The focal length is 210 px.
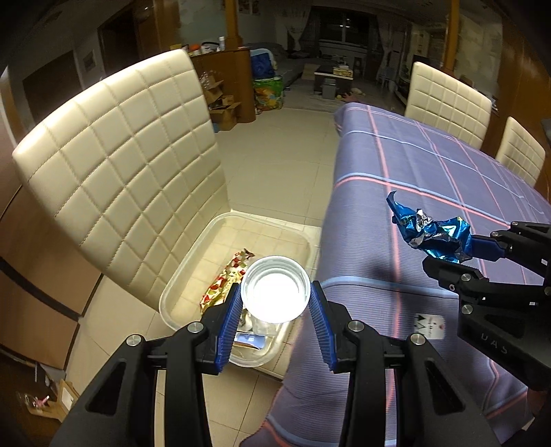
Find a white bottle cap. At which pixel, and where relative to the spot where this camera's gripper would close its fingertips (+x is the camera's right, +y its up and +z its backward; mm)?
(276,292), offset (0, -1, 7)

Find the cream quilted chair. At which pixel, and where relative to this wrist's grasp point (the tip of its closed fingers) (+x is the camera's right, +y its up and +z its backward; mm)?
[121, 165], offset (-249, 145, -131)

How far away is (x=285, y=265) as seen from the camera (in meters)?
0.13

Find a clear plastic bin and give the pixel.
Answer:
[193, 279]

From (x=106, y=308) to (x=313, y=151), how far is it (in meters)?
1.93

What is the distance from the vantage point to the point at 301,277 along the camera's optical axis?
12.4 centimetres

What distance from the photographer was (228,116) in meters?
1.89

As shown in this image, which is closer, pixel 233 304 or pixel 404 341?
pixel 404 341

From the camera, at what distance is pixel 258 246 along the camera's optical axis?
50.8 centimetres

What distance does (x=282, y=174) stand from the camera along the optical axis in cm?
150.1

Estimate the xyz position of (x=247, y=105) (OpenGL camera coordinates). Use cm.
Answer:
(-29.8, 137.1, -195.5)

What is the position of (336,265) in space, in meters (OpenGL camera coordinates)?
(0.063, -0.034, -0.214)

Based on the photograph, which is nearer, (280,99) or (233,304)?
(233,304)

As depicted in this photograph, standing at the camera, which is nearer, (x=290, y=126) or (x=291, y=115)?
(x=290, y=126)

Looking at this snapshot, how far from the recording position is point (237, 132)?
195.0cm

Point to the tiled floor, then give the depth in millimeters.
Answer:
(276, 165), 1578 millimeters

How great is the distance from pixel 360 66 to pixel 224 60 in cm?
456.6

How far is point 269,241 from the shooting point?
1.553 feet

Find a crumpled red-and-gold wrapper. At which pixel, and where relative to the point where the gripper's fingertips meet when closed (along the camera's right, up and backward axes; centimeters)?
(224, 282), offset (-11.5, -7.6, -32.9)

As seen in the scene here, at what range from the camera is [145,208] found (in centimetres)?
33.5

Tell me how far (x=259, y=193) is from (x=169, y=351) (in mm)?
1371

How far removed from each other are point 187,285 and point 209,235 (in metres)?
0.19
